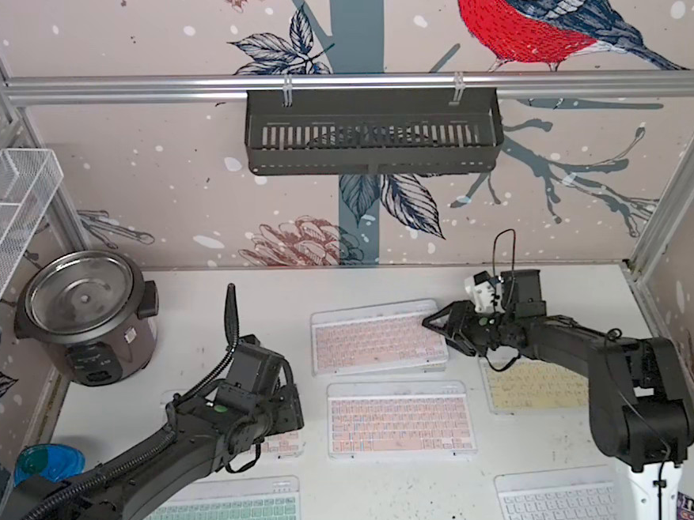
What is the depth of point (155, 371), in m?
1.07
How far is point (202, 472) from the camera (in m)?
0.61
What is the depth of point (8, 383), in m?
0.99
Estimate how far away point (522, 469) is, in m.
0.94
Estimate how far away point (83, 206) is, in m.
1.15
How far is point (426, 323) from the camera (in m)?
1.05
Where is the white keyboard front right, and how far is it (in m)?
(555, 518), 0.883 m
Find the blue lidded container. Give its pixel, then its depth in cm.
(54, 461), 84.8 cm
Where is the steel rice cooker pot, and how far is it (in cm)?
(97, 323), 91.7 cm
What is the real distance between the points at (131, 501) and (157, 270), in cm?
81.8
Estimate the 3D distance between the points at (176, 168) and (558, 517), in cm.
90.1
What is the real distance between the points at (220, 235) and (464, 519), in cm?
73.8
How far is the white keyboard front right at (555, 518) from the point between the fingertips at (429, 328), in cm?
38.3
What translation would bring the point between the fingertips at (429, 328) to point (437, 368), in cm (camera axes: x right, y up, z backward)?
1.2, -7.4, 1.4
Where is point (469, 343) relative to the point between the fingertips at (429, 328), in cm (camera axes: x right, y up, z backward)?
5.6, -2.4, 8.3
